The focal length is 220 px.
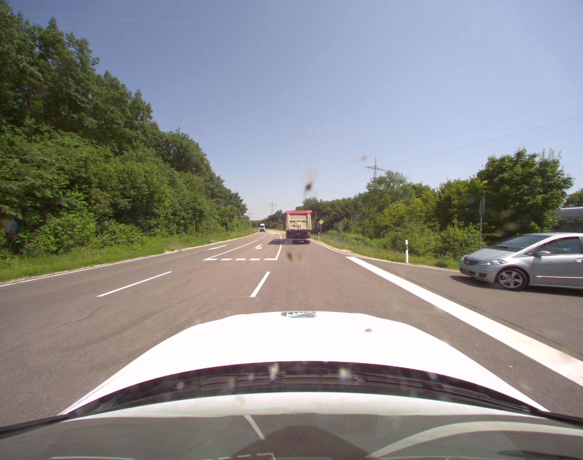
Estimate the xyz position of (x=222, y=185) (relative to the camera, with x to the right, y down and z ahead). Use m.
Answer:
(-25.96, -15.02, 77.14)

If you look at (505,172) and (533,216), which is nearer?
(533,216)

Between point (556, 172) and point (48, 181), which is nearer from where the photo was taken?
point (48, 181)

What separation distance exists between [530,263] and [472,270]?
4.07ft

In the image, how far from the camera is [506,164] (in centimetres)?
1635

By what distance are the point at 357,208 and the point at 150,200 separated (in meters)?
37.5

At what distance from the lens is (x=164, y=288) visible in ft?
19.2

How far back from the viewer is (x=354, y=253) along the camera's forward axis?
1478cm

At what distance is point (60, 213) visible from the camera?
42.6ft

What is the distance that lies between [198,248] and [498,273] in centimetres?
1876

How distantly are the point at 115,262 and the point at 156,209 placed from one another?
11.8m

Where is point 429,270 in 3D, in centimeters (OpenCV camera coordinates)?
(515, 159, 836)

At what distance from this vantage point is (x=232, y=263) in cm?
1019

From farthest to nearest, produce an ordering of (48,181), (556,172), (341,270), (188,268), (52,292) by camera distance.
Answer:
(556,172)
(48,181)
(188,268)
(341,270)
(52,292)

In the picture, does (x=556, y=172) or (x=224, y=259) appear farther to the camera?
(x=556, y=172)

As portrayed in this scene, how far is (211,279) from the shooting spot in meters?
6.94

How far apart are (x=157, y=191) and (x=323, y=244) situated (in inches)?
645

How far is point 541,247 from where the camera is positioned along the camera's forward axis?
220 inches

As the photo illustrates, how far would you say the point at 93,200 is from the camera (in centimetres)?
1551

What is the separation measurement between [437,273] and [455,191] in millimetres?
18785

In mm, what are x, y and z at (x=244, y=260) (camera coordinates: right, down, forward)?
(-2581, 1604, 10982)

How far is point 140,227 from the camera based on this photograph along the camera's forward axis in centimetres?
2010

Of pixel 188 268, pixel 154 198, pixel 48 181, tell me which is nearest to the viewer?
pixel 188 268
